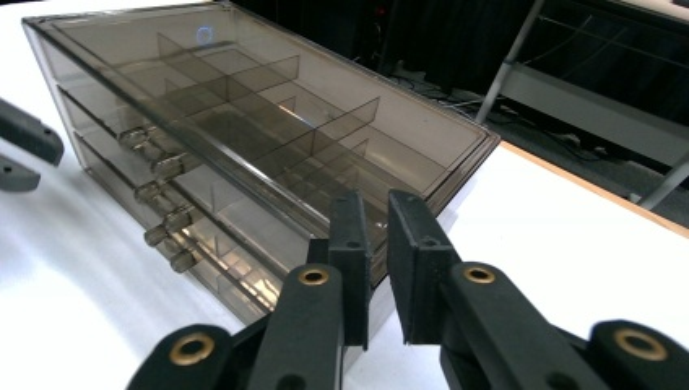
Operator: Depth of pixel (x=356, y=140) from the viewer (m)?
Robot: 0.234
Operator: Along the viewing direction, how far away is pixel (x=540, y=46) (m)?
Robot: 1.760
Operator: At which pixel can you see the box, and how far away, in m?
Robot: (x=268, y=122), 0.220 m
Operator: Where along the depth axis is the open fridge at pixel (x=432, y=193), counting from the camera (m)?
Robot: not visible
